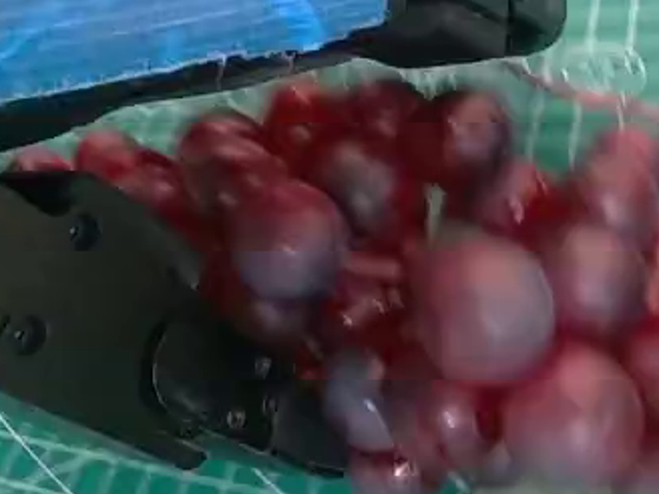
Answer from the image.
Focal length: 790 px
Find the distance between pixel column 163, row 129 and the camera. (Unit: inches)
It's 9.2 inches away.

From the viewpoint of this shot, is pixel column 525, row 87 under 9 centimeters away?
no

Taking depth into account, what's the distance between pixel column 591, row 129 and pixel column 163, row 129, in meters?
I get 0.123 meters.

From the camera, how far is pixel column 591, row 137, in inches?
Somewhere near 7.0 inches.

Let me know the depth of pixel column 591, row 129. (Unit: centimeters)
Approximately 17.9 centimeters.

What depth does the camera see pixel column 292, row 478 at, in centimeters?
I'd say 16.1 centimeters.

